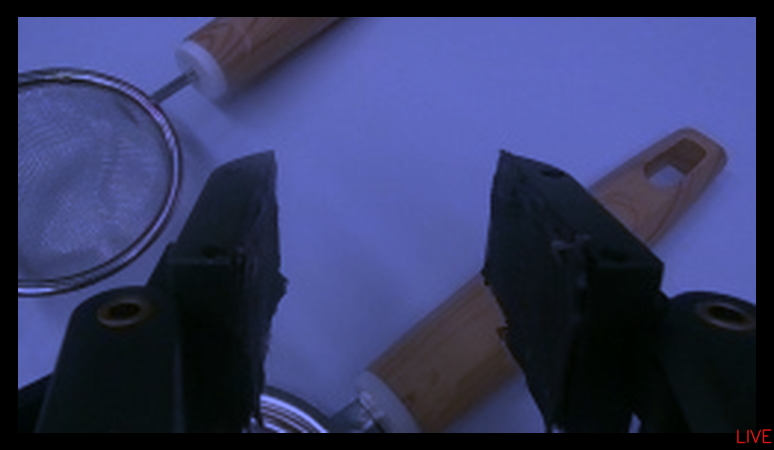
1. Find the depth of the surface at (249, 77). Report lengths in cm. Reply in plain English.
The depth at the surface at (249, 77) is 19.3 cm.
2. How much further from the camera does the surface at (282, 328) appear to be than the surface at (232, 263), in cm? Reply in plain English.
Relative to the camera, the surface at (282, 328) is deeper than the surface at (232, 263) by 9.6 cm.
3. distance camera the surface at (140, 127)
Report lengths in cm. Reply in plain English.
In camera coordinates, the surface at (140, 127) has a depth of 18.0 cm.
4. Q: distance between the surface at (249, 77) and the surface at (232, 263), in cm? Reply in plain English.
A straight line from the surface at (249, 77) to the surface at (232, 263) would be 13.2 cm long.
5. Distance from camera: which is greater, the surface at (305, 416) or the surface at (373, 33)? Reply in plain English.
As for the surface at (305, 416) and the surface at (373, 33), the farther away is the surface at (373, 33).
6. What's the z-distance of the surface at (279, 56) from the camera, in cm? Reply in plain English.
The camera is separated from the surface at (279, 56) by 19.9 cm.
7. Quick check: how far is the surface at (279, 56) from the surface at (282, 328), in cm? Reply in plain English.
The estimated distance from the surface at (282, 328) to the surface at (279, 56) is 8.7 cm.
